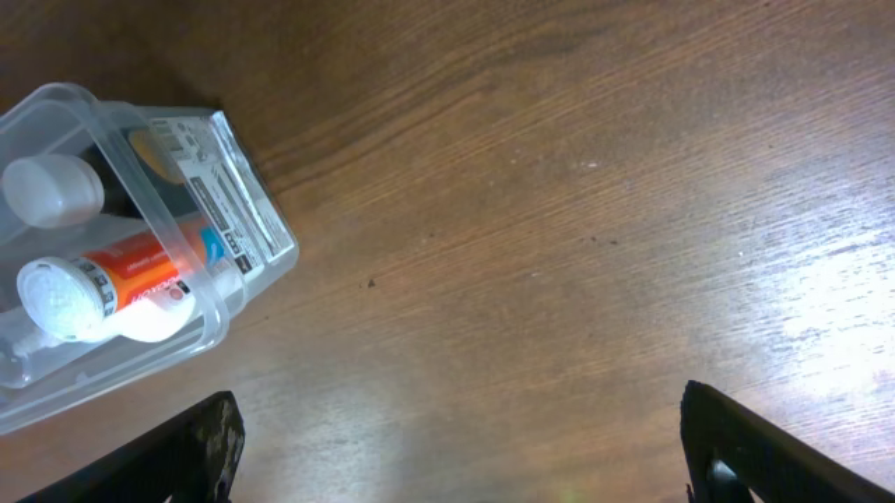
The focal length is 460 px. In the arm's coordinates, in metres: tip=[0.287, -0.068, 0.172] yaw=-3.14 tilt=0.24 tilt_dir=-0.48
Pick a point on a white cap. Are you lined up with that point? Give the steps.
White cap: pixel (53, 196)
Going straight down, the gripper lands at: (512, 215)
Offset right in the picture ≈ -0.184 m
Offset up in the picture ≈ 0.024 m
Picture right, in the arm's axes = (cos(yaw), sin(yaw)) = (cos(-3.14), sin(-3.14)) = (-1.000, -0.002)
Picture up, in the arm's axes = (-sin(yaw), cos(yaw)) = (0.002, -1.000)
Move = offset right × picture right + offset up × picture up = -0.184 × (-1.000, -0.002) + 0.024 × (0.002, -1.000) = (0.184, -0.024) m
New position = tip + move = (0.287, -0.068) + (0.184, -0.024) = (0.471, -0.092) m
Distance to move = √(0.184² + (-0.024)²) = 0.186 m
Lined up (within 0.02 m)? 0.186 ≥ 0.02, so no
